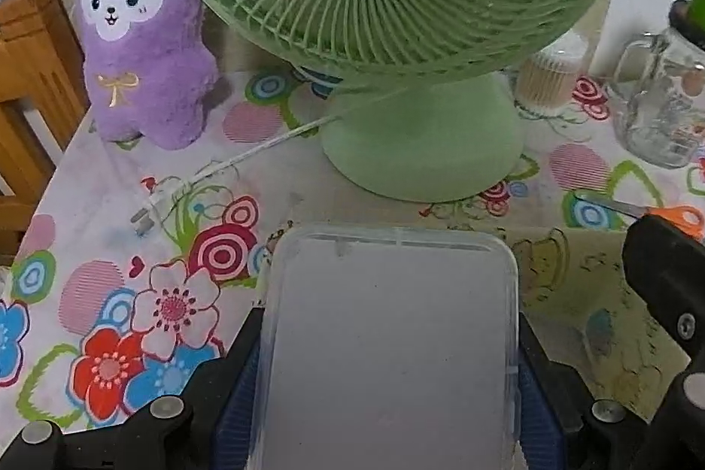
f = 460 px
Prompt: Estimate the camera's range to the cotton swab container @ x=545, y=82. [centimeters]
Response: 38.6cm

